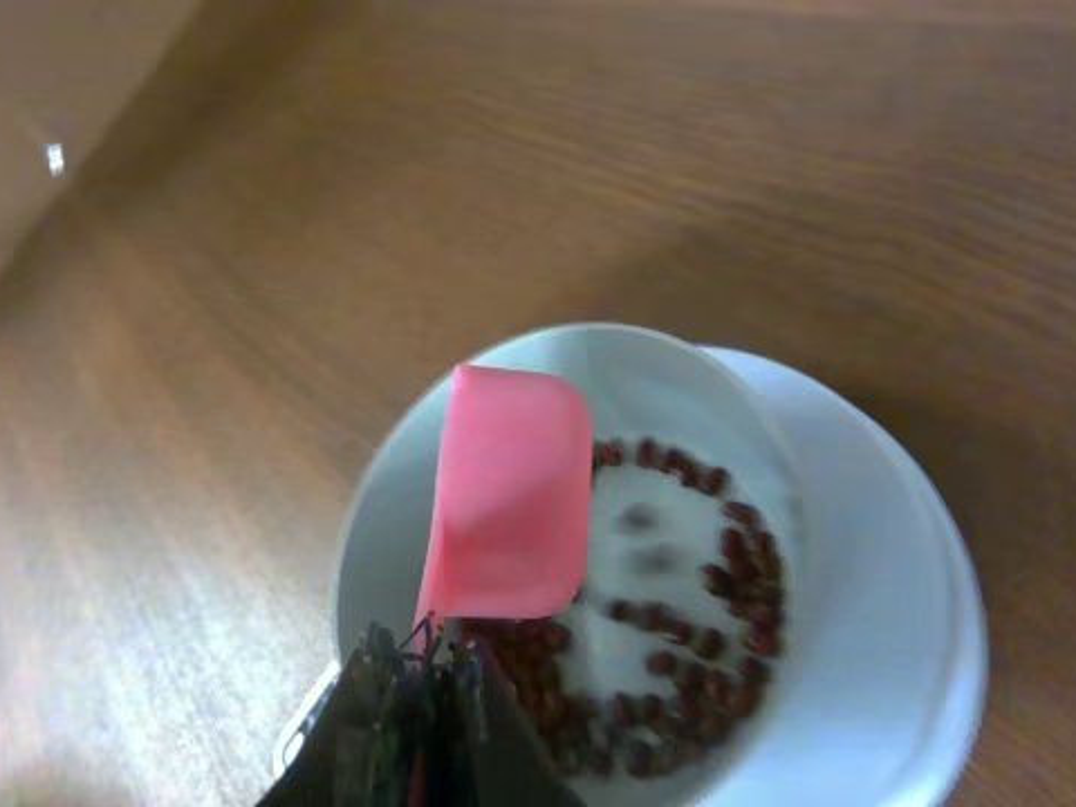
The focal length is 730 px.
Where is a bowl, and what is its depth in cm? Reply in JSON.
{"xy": [660, 391], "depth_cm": 19.2}
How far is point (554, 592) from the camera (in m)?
0.103
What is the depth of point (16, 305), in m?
0.735
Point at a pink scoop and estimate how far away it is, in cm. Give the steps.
Position in the image: (505, 563)
Edge pixels: (497, 618), (532, 374)
Span in pixels = √((532 - 497)² + (618 - 374)²) = 246 px
True span ≈ 3.7 cm
Depth = focal length · true span / span in pixels = 730 · 3.7 / 246 = 11.0 cm
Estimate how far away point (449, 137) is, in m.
0.414
